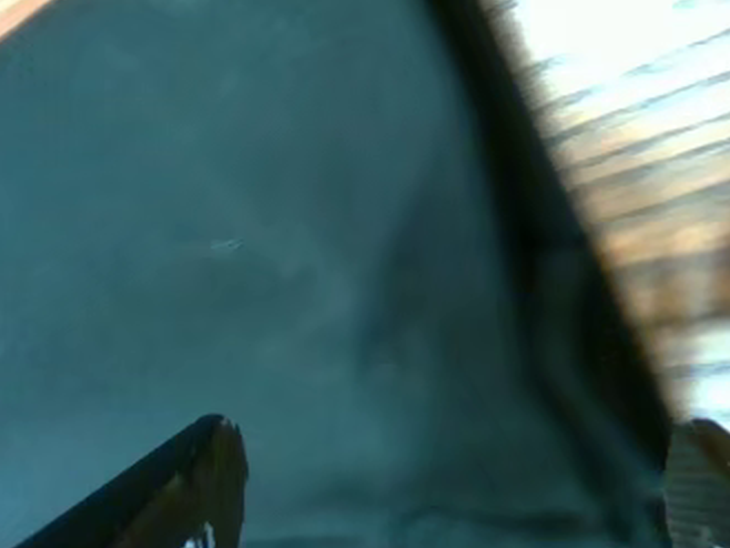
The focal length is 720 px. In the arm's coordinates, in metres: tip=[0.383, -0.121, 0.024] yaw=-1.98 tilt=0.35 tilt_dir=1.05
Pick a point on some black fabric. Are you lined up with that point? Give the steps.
Black fabric: pixel (209, 214)
Going straight down, the gripper lands at: (514, 336)
Offset right in the image ~ -0.061 m
Offset up in the image ~ 0.012 m
Image right, in the arm's axes = (cos(yaw), sin(yaw)) = (cos(-1.98), sin(-1.98)) = (-0.398, -0.917)
Image up, in the arm's axes = (-sin(yaw), cos(yaw)) = (0.917, -0.398)
Move = offset right * image right + offset up * image up = -0.061 * (-0.398, -0.917) + 0.012 * (0.917, -0.398) = (0.035, 0.051) m
Target = tip + move = (0.383, -0.121) + (0.035, 0.051) = (0.418, -0.070) m
Distance to move = sqrt(0.035**2 + 0.051**2) = 0.062 m
Lined up (within 0.02 m)? 0.062 >= 0.02, so no
